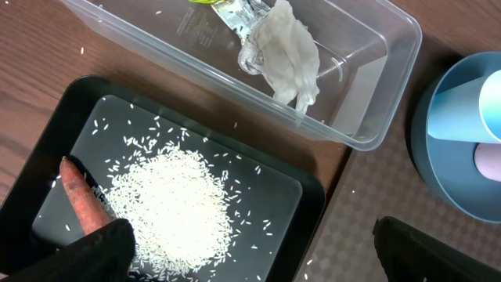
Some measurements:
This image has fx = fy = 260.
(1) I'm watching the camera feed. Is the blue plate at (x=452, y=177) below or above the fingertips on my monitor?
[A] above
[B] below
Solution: [A]
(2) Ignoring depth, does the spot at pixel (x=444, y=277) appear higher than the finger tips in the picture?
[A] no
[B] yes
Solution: [A]
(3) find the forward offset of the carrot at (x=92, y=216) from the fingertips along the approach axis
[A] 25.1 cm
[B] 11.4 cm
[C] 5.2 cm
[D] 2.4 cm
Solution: [B]
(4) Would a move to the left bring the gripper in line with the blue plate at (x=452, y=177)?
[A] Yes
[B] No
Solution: [B]
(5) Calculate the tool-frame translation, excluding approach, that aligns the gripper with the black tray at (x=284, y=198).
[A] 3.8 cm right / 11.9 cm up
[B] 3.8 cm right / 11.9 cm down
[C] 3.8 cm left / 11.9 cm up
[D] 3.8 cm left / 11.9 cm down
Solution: [B]
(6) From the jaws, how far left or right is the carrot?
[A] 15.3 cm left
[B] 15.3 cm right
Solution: [A]
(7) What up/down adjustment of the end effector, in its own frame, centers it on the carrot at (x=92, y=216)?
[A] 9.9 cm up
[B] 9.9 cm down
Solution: [B]
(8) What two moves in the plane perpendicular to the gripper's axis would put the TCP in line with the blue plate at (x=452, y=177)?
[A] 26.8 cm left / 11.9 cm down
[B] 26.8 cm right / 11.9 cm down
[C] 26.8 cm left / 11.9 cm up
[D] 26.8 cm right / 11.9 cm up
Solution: [B]
